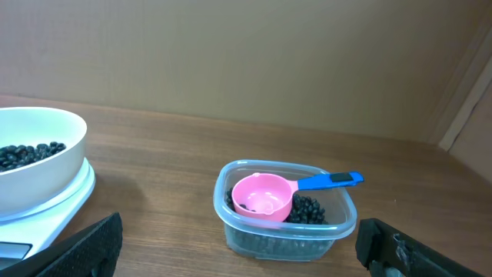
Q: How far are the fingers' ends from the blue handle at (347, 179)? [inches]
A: 9.5in.
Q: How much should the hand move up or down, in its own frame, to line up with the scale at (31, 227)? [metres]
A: Down 0.125m.
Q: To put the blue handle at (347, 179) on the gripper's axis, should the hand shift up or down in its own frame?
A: Down.
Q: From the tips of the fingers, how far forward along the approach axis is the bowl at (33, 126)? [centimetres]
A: 24.5cm.
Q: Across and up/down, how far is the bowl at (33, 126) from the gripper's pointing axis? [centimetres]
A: Left 29.4cm; down 5.7cm.
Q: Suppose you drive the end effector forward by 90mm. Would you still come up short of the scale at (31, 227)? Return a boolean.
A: True
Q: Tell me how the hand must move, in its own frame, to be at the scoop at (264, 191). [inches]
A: Right 1.0in; down 5.0in; forward 7.6in.
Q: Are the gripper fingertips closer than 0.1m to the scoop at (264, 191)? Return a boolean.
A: False
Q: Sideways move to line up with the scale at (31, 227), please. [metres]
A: Left 0.226m.
